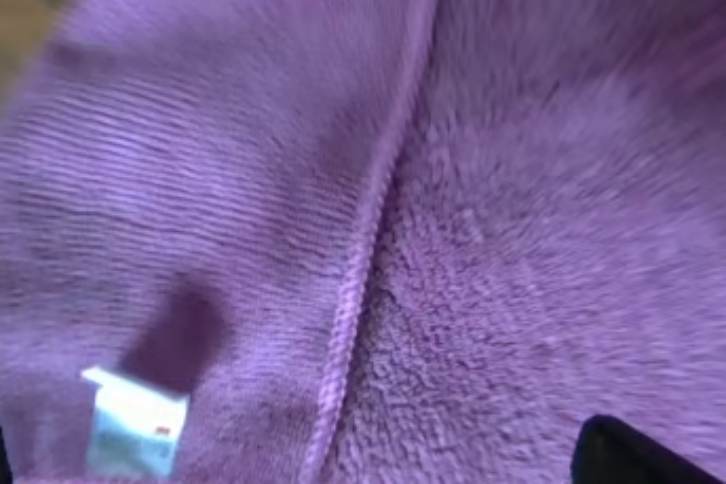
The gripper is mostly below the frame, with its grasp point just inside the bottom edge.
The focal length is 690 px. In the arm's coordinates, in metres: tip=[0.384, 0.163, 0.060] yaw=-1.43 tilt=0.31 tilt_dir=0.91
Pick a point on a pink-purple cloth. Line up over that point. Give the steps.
Pink-purple cloth: at (465, 163)
Where the gripper would land: (342, 318)
Error right in the picture ≈ 0.024 m
Error up in the picture ≈ 0.034 m
Picture right, in the arm's axes = (cos(yaw), sin(yaw)) = (cos(-1.43), sin(-1.43)) = (0.140, -0.990)
Picture up, in the arm's axes = (-sin(yaw), cos(yaw)) = (0.990, 0.140)
Move = error right * picture right + error up * picture up = 0.024 * (0.140, -0.990) + 0.034 * (0.990, 0.140) = (0.037, -0.019) m
New position = tip + move = (0.384, 0.163) + (0.037, -0.019) = (0.421, 0.144) m
Distance to move = sqrt(0.037^2 + (-0.019)^2) = 0.042 m
Lined up before moving (within 0.02 m)? 0.042 >= 0.02, so no
